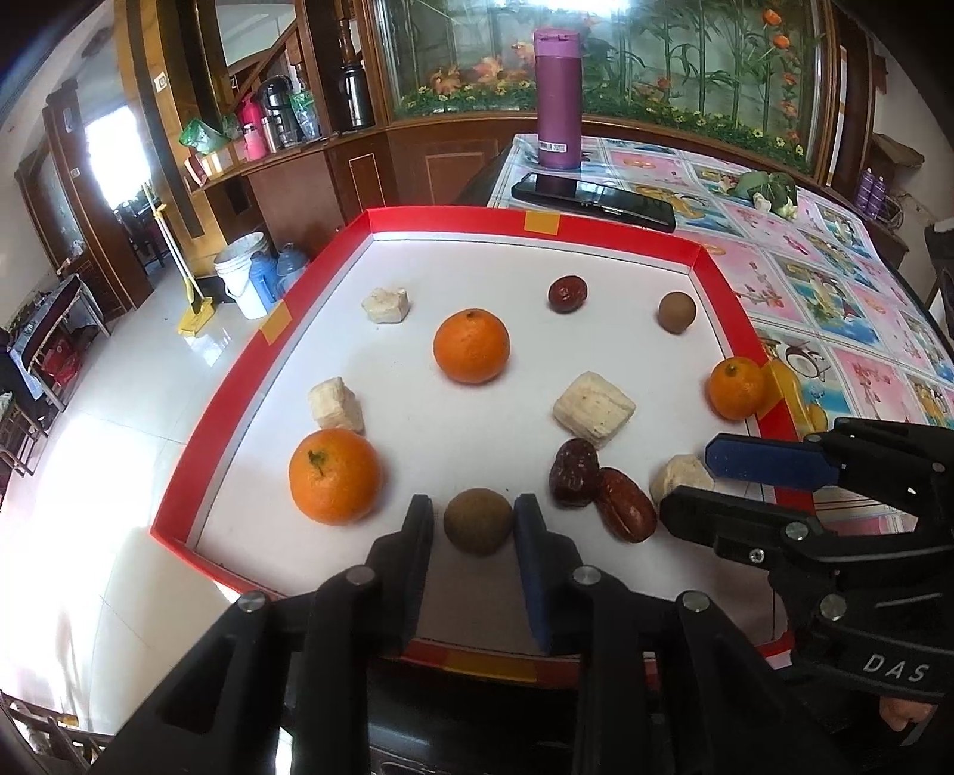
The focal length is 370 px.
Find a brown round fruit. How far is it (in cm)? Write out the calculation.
Pixel: (479, 520)
Endpoints: (478, 487), (478, 557)
Apparent size = 557 − 487 = 70 px
Physical size ≈ 2.3 cm
Depth = focal length × physical size / apparent size = 370 × 2.3 / 70 = 12.2 cm
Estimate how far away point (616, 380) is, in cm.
17.1
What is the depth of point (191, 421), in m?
1.238
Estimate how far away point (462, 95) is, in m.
0.970
